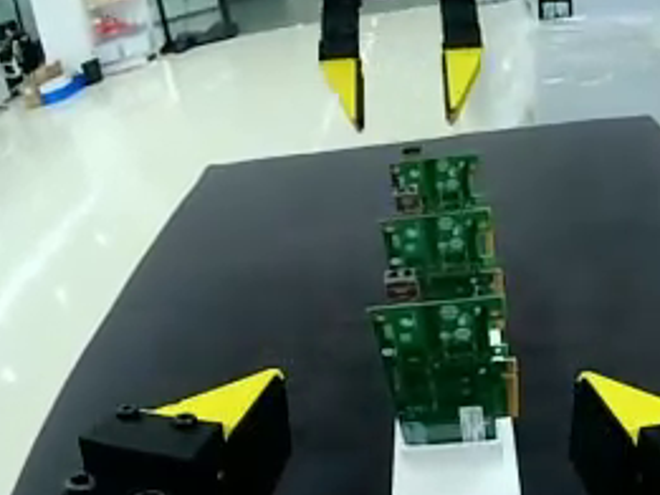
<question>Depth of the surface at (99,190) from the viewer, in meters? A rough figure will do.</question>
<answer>2.97 meters</answer>
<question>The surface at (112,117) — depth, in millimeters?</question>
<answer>4155 millimeters</answer>
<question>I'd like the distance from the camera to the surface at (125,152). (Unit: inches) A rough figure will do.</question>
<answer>133 inches</answer>
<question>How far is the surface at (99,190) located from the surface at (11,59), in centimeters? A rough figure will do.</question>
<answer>412 centimeters</answer>
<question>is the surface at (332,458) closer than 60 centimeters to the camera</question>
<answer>Yes</answer>
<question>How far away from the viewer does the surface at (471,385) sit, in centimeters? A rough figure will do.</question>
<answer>27 centimeters</answer>
